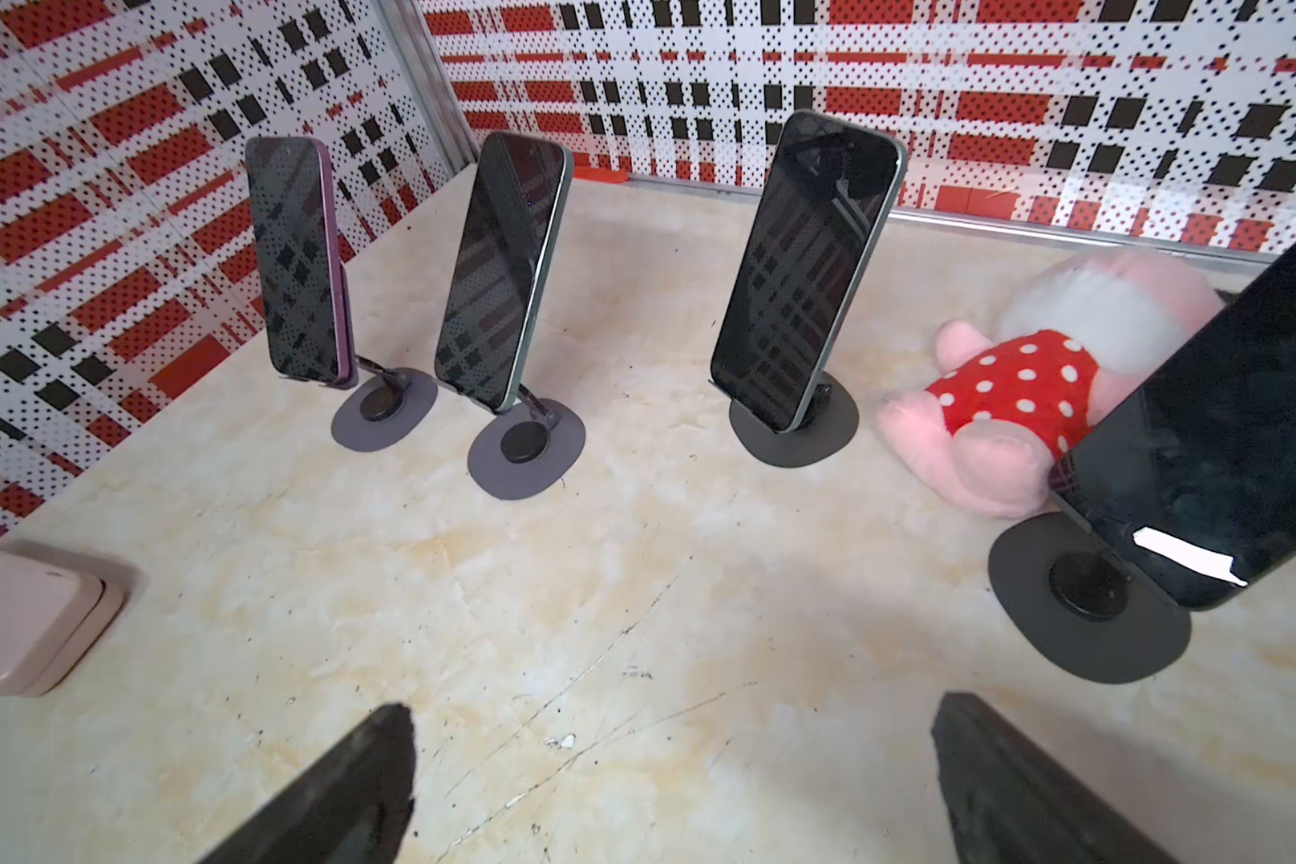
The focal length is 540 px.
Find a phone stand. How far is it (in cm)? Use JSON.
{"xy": [524, 452], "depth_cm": 38.3}
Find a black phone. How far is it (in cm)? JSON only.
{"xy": [1277, 425], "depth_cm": 19.2}
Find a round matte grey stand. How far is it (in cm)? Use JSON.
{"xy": [1117, 650], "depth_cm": 25.5}
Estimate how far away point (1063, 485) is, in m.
0.235
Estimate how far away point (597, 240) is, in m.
0.544
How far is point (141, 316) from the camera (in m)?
0.514
